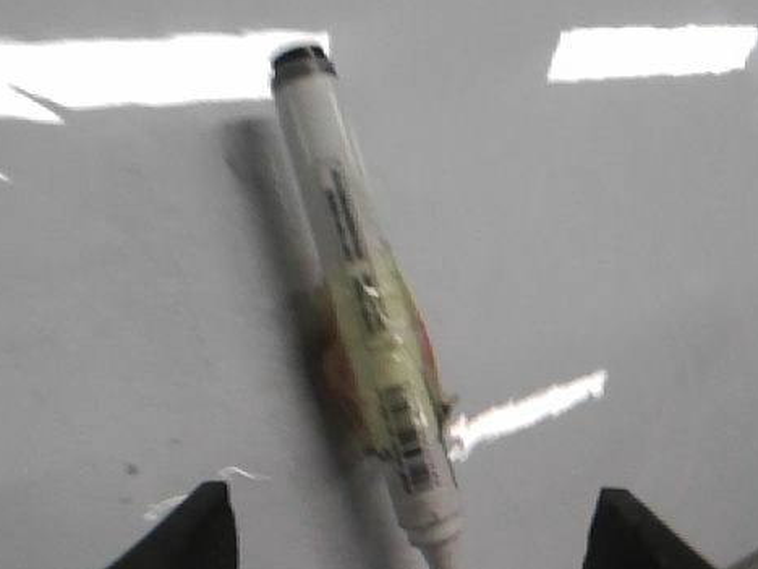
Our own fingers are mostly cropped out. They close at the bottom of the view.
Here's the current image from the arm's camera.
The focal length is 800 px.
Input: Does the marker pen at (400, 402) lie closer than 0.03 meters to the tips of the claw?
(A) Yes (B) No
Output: B
